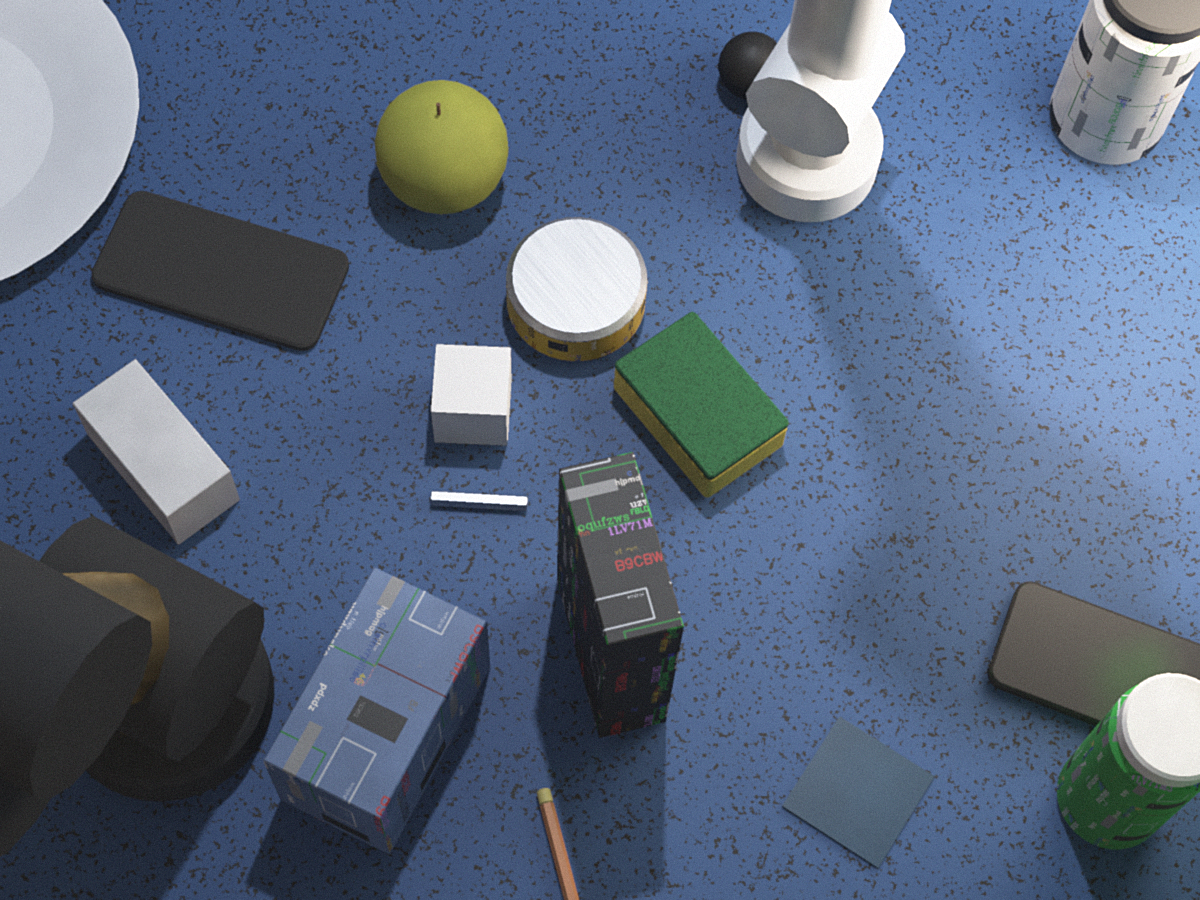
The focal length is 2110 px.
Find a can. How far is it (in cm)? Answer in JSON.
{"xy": [576, 289], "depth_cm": 126.3}
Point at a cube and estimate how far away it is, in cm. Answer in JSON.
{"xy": [471, 394], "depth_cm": 122.4}
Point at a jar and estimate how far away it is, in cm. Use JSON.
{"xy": [1135, 764], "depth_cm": 105.0}
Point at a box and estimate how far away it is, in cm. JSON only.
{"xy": [617, 594], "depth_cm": 104.7}
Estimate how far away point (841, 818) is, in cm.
117.0
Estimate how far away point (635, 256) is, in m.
1.273
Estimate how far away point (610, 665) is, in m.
1.068
